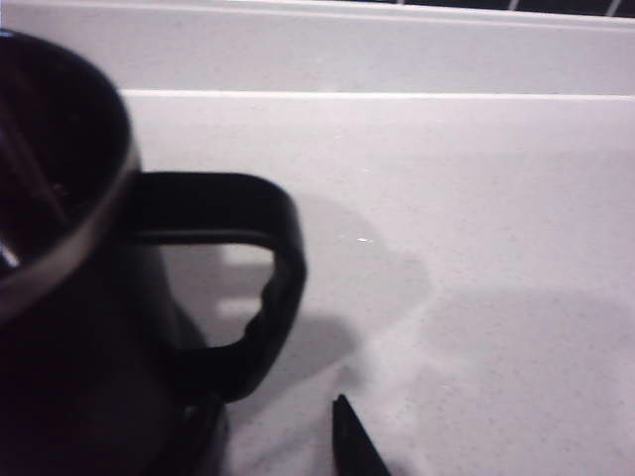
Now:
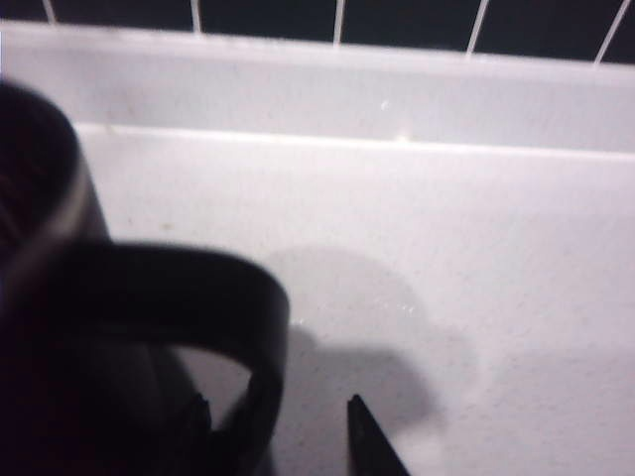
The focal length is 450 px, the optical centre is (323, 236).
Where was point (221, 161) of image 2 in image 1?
[175, 119]
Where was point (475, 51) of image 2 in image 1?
[407, 1]
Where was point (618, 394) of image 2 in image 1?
[541, 290]
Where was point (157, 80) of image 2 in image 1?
[99, 40]
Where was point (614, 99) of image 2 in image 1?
[528, 43]
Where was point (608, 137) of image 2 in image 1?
[524, 78]
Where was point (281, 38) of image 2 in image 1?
out of view
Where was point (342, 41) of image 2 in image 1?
out of view
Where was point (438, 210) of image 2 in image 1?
[384, 153]
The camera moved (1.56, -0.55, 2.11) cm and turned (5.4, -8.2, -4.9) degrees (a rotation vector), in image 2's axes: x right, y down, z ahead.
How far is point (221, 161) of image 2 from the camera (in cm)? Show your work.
In image 1: (175, 119)
Lens distortion: small
Corrected for the turn = (175, 119) rotated by (-5.4, 8.2, 4.9) degrees = (254, 158)
Shift in x = 254 - 221 = 33 px
Pixels from centre = 254 - 323 = -69 px
Depth = (focal length * move right - pixels from centre * move ahead) / shift = (450 * 1.56 - (-69) * 2.11) / 33 = (702 - (-145.59)) / 33 = 847.59 / 33 = 25.7 cm
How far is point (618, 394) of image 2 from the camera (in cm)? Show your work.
In image 1: (541, 290)
Lens distortion: small
Corrected for the turn = (541, 290) rotated by (-5.4, 8.2, 4.9) degrees = (624, 364)
Shift in y = 364 - 394 = -30 px
Pixels from centre = 364 - 236 = 128 px
Depth = (focal length * move down - pixels from centre * move ahead) / shift = (450 * (-0.55) - 128 * 2.11) / (-30) = (-247.5 - 270.08) / (-30) = -517.58 / (-30) = 17.3 cm
